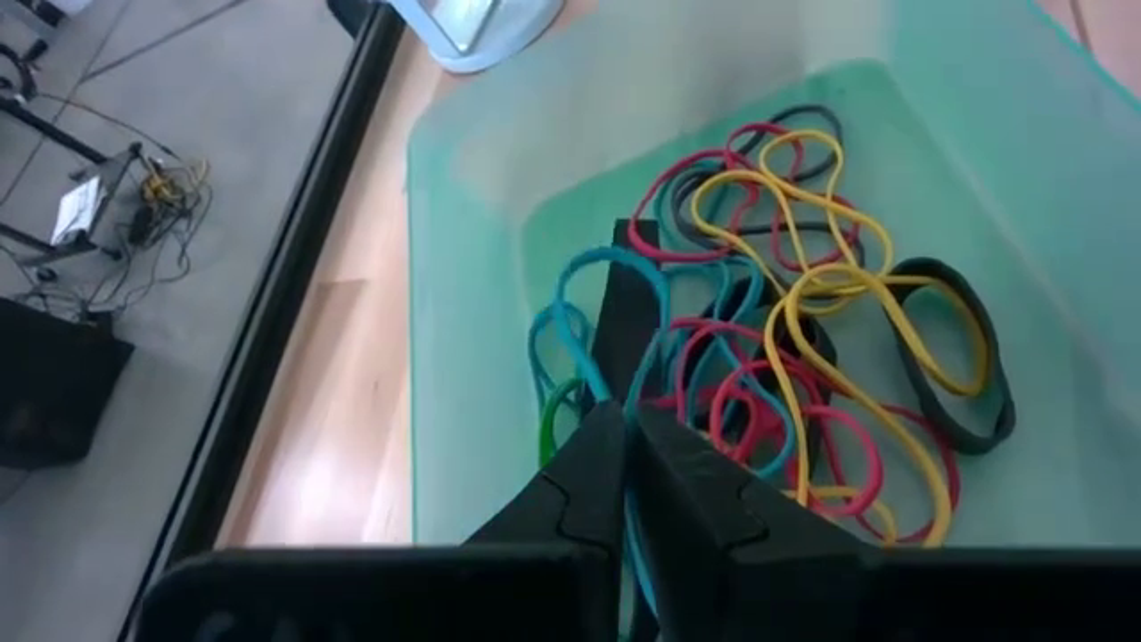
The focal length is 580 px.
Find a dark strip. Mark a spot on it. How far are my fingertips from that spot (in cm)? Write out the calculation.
Where the fingertips would meet: at (629, 427), depth ≈ 11.0 cm
Dark strip: at (191, 525), depth ≈ 27.6 cm
Forward = object depth - fingertip depth = 27.6 - 11.0 = 16.6 cm
Right of the fingertips ≈ -19.6 cm
Down from the fingertips ≈ 7.7 cm
Total distance = √(forward² + right² + down²) = √(16.6² + (-19.6)² + 7.7²) = 26.8 cm
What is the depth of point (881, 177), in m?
0.203
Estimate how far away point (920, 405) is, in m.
0.159
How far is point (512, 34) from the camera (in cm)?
33.3
